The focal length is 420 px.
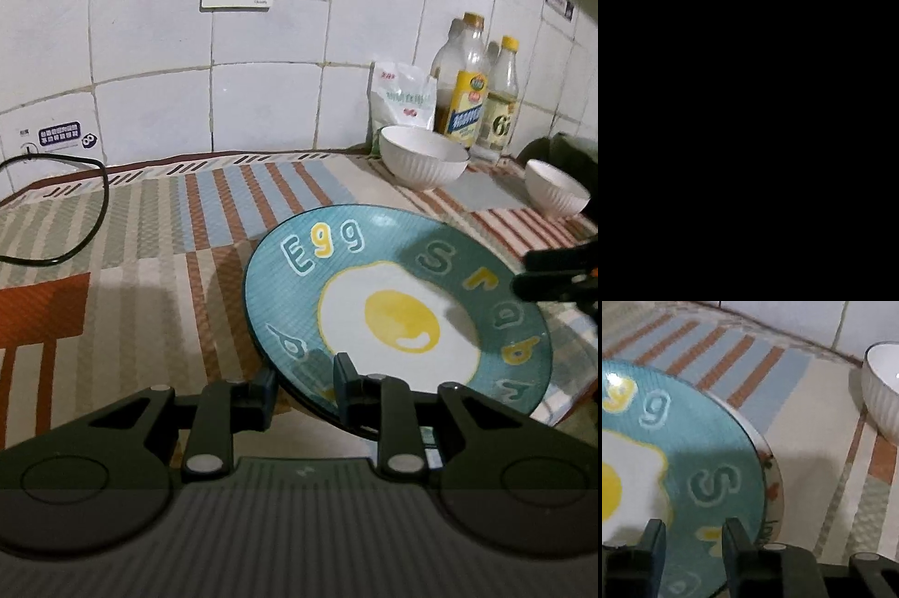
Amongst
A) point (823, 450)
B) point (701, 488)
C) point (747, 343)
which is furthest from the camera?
point (747, 343)

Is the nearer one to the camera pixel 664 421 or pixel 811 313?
pixel 664 421

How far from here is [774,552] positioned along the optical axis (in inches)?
3.86

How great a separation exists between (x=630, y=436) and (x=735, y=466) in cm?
7.3

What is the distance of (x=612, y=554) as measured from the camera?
91 millimetres

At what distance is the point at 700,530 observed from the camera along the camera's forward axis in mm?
216

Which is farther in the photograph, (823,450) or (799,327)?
(799,327)

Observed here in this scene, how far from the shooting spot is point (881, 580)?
0.264ft

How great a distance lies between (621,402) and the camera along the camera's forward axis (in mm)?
272

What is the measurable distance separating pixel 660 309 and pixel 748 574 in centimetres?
43.6

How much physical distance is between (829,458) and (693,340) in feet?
0.653

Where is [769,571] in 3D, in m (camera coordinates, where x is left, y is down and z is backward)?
(-0.005, 0.029, -0.097)

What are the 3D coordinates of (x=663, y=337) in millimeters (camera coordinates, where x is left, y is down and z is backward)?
(90, -118, -423)

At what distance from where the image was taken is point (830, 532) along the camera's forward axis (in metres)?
0.267

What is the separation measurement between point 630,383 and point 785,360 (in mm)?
198

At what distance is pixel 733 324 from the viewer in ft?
1.544

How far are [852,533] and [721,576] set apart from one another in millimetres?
121

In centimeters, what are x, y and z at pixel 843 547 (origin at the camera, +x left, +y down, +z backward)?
(-6.0, 6.2, -25.9)

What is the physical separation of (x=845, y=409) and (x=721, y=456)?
0.173 metres

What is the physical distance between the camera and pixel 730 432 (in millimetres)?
251

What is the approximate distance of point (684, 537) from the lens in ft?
0.699

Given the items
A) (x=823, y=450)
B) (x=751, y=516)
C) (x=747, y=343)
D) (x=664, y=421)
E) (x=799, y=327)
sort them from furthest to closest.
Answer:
(x=799, y=327) > (x=747, y=343) > (x=823, y=450) > (x=664, y=421) > (x=751, y=516)

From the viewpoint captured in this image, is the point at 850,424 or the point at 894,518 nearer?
the point at 894,518
